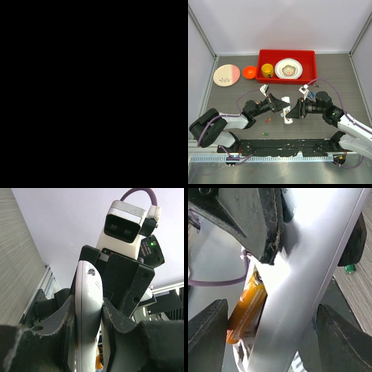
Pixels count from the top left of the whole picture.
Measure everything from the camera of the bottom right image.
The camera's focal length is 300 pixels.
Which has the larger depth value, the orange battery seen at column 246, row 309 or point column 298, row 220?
orange battery seen at column 246, row 309
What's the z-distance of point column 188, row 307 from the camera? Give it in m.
0.778
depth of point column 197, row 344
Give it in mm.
90
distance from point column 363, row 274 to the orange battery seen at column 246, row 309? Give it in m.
0.235
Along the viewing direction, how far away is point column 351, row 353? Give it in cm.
8.3
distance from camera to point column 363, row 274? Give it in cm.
34.3
